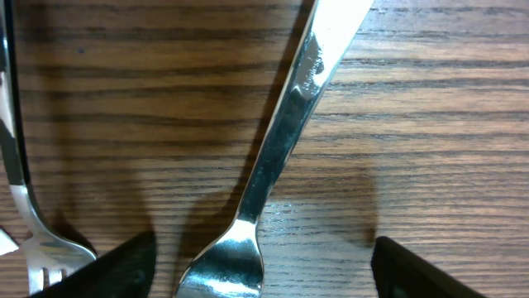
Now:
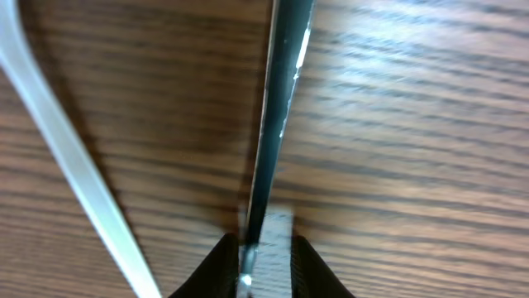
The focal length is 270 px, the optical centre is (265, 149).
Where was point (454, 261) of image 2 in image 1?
[333, 141]
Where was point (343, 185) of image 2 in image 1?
[164, 60]
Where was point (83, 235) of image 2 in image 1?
out of view
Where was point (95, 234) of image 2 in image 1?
out of view
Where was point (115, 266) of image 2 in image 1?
out of view
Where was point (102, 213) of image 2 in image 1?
out of view
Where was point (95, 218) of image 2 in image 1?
out of view
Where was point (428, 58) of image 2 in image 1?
out of view
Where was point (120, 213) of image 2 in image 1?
out of view
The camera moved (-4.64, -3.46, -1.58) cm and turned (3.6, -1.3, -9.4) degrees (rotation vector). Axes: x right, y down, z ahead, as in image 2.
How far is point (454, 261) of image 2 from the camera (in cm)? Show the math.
Same point in image 1: (333, 141)
Lens distortion: small
Corrected for the turn = (333, 141) rotated by (-3.6, 1.3, 9.4) degrees = (339, 170)
Shift in x = 339 - 454 = -115 px
Pixels from centre = 339 - 265 = 74 px
Depth = (focal length * move right - pixels from centre * move ahead) / shift = (270 * (-4.64) - 74 * (-1.58)) / (-115) = (-1252.8 - (-116.92)) / (-115) = -1135.88 / (-115) = 9.9 cm
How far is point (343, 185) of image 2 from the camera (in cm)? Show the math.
Same point in image 1: (164, 60)
Lens distortion: small
Corrected for the turn = (164, 60) rotated by (-3.6, 1.3, 9.4) degrees = (187, 65)
Shift in x = 187 - 343 = -156 px
Pixels from centre = 187 - 265 = -78 px
Depth = (focal length * move right - pixels from centre * move ahead) / shift = (270 * (-4.64) - (-78) * (-1.58)) / (-156) = (-1252.8 - 123.24) / (-156) = -1376.04 / (-156) = 8.8 cm
